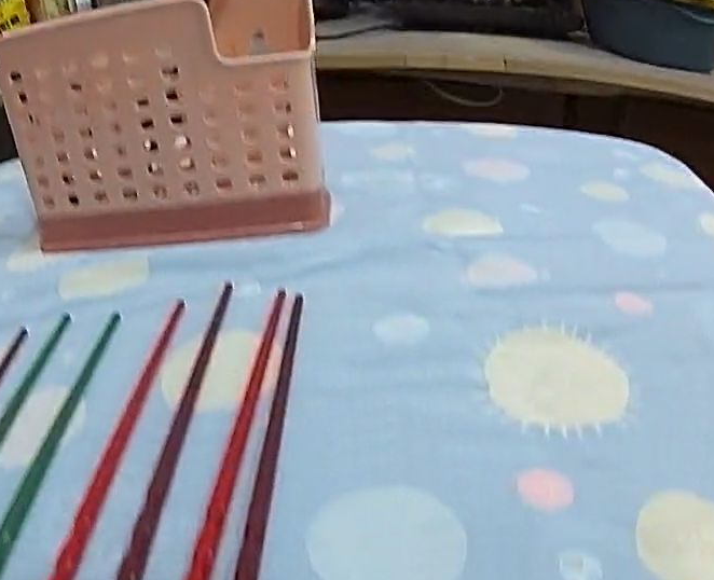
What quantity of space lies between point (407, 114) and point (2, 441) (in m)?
0.730

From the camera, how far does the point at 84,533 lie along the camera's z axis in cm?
19.4

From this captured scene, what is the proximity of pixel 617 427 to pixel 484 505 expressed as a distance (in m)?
0.068

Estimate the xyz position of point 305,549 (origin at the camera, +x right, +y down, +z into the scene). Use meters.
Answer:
(-0.015, 0.078, 0.192)

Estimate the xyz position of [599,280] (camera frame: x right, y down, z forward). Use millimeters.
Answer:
(125, -10, 332)

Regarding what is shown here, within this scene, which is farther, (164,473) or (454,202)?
(454,202)

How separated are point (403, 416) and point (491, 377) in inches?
1.70

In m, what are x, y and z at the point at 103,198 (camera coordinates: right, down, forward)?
(-0.150, -0.060, 0.386)

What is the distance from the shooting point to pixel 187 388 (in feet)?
0.853

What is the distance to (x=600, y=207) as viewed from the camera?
42.0 centimetres

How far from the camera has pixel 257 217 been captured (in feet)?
1.278

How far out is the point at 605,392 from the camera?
0.837 feet

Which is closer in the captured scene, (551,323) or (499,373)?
(499,373)

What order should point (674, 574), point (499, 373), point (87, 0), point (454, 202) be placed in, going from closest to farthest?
point (674, 574) < point (499, 373) < point (454, 202) < point (87, 0)

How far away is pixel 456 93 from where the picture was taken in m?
0.852

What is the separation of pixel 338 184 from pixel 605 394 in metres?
0.254

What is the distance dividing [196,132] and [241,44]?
75 millimetres

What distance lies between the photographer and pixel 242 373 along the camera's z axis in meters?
0.271

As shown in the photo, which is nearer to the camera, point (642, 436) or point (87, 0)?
point (642, 436)

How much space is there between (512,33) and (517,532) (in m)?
0.897

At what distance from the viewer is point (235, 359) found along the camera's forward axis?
0.280m

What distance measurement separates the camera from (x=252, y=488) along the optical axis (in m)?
0.213

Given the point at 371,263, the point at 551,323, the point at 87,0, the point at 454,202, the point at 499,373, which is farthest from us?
the point at 87,0
